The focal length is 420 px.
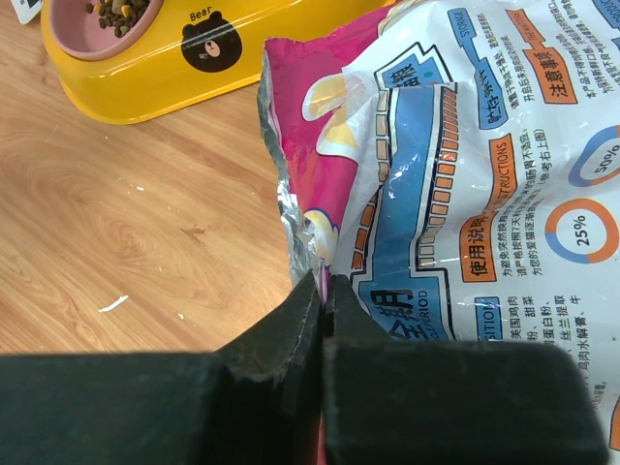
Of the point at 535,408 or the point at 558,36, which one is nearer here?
the point at 535,408

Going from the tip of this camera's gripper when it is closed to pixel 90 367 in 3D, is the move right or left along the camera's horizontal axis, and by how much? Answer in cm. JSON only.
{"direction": "left", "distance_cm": 2.4}

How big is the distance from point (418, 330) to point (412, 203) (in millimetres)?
48

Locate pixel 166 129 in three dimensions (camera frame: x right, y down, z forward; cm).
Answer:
(-13.2, -9.5, 39.4)

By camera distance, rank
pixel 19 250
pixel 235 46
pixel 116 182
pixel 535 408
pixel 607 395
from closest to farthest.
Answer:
pixel 535 408, pixel 607 395, pixel 235 46, pixel 116 182, pixel 19 250

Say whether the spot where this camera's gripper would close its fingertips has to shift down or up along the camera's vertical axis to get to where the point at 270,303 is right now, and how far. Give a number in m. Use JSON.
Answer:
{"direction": "down", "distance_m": 0.039}

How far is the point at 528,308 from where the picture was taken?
14.1 centimetres

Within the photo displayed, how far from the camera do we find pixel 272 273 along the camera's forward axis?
0.336 meters

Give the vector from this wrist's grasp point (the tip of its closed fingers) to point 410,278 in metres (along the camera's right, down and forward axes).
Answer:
(0.031, 0.000, 0.002)

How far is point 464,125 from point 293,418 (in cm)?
11.5

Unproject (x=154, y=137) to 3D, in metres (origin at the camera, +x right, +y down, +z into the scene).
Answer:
(-0.143, -0.089, 0.397)

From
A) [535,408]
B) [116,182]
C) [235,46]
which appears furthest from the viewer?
[116,182]

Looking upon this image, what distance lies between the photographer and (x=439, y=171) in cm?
13.4

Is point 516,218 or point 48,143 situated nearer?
point 516,218

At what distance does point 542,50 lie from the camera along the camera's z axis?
14.3 centimetres

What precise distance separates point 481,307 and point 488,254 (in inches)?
0.77

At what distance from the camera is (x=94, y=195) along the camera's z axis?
16.18 inches

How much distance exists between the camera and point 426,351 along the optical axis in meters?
0.033

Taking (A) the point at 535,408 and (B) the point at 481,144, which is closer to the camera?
(A) the point at 535,408

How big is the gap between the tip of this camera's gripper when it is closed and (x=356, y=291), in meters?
0.013

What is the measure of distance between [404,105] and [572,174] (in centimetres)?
6.3

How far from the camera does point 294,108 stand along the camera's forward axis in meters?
0.182

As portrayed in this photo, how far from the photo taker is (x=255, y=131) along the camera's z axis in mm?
362

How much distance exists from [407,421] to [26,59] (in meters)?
0.579

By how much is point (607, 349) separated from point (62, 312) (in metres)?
0.427

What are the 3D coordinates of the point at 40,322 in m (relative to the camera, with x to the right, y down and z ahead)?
(-0.252, 0.084, 0.408)

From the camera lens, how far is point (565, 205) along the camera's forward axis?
5.70 inches
